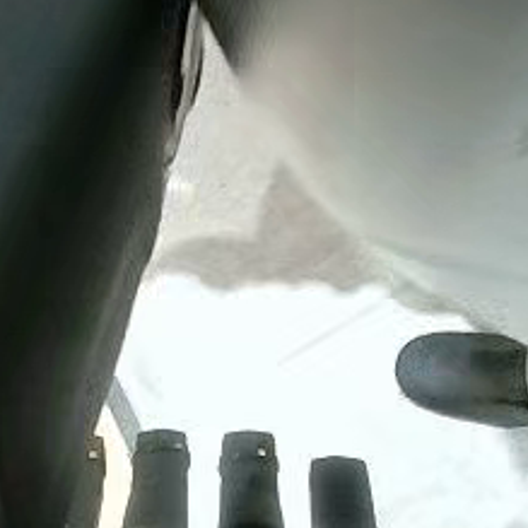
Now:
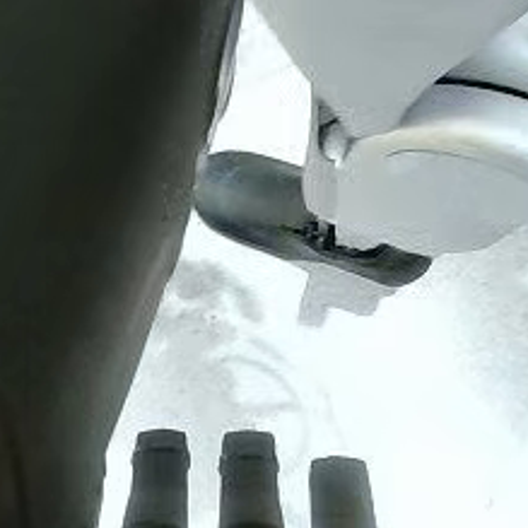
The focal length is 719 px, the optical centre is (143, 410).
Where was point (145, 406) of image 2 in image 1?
out of view
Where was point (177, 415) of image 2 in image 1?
out of view
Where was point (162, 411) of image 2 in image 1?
out of view
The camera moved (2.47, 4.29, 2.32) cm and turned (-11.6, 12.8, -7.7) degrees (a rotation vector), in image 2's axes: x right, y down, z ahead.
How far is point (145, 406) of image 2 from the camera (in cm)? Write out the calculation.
In image 1: out of view, so can't triangulate
Depth ≈ 75.1 cm
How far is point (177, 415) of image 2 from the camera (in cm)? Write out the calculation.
In image 1: out of view, so can't triangulate
Depth ≈ 73.9 cm
